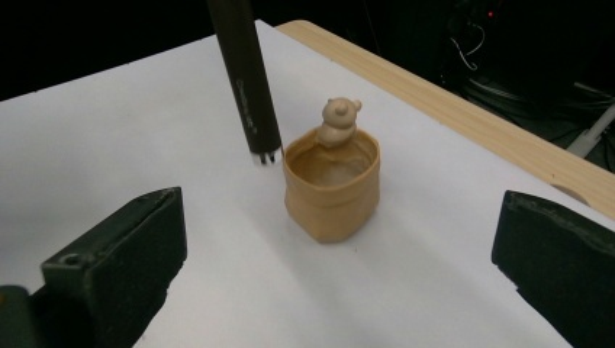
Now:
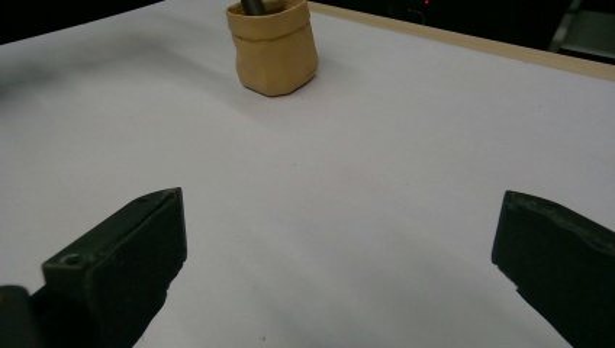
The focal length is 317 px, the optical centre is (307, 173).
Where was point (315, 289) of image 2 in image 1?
out of view
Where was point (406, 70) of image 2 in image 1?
[478, 220]
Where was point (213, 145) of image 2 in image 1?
[251, 320]
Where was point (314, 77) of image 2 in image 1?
[372, 215]
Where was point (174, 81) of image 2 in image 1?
[213, 188]
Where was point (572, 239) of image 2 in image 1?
on the gripper
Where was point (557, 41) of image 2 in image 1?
out of view
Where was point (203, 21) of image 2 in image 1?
hidden
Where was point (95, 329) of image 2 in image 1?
on the gripper
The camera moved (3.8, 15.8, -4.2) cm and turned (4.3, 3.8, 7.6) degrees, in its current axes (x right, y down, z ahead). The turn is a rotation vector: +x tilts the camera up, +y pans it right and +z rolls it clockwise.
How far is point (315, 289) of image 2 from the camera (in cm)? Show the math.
Same point in image 1: out of view, so can't triangulate
Depth ~ 17.0 cm
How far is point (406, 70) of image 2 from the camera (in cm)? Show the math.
Same point in image 1: (478, 220)
Lens distortion: small
Corrected for the turn = (478, 220) rotated by (-4.3, -3.8, -7.6) degrees = (460, 221)
Shift in y = 221 - 70 = 151 px
Pixels from centre = 221 - 173 = 48 px
Depth = (focal length * move down - pixels from centre * move ahead) / shift = (317 * 15.8 - 48 * (-4.2)) / 151 = (5008.6 - (-201.6)) / 151 = 5210.2 / 151 = 34.5 cm
